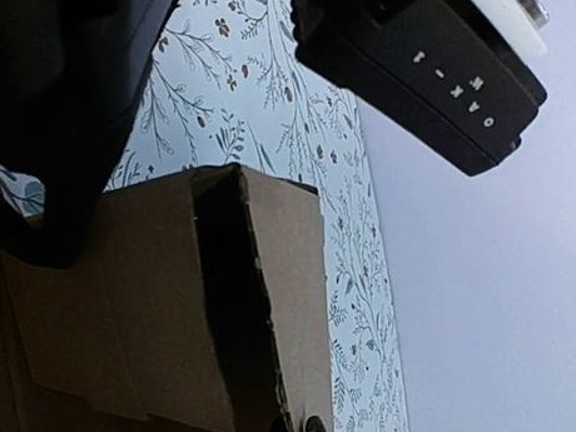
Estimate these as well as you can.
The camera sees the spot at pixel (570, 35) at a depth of 45.2 centimetres.
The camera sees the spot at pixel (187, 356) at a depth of 9.3 centimetres.
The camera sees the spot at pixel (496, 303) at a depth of 55.1 centimetres.
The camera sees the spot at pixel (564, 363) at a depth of 51.4 centimetres.
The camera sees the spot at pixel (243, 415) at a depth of 13.9 centimetres.
